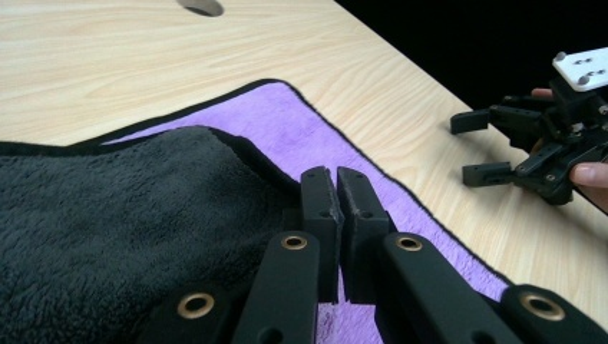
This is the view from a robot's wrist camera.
**Which one's nearer, the spot at (x=397, y=63) or the spot at (x=342, y=139)?**
The spot at (x=342, y=139)

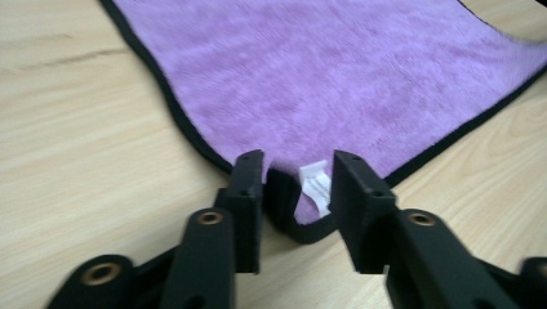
**Which one's nearer, the spot at (x=505, y=52) or the spot at (x=223, y=175)?**
The spot at (x=223, y=175)

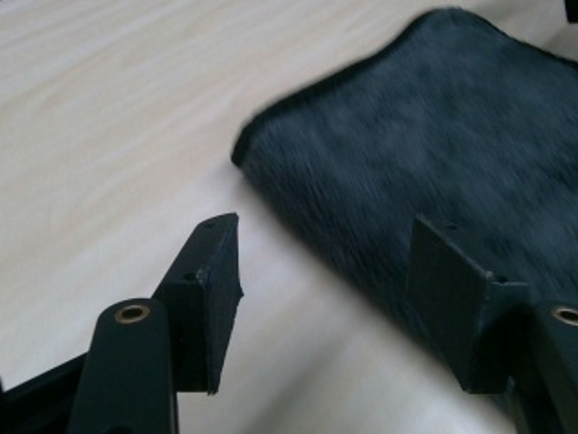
**Which one's nearer, the spot at (x=205, y=203) or the spot at (x=309, y=53)?**
The spot at (x=205, y=203)

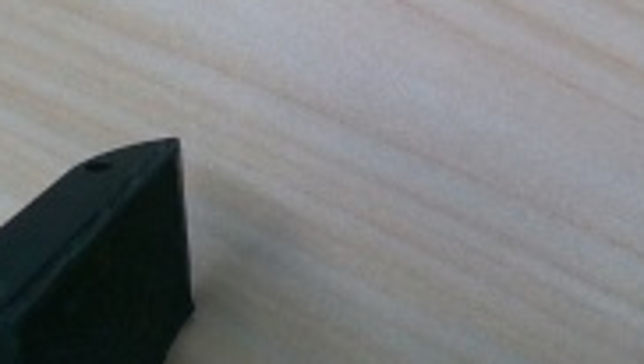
**Which one's nearer, the spot at (x=61, y=245) or the spot at (x=475, y=136)?**
The spot at (x=61, y=245)

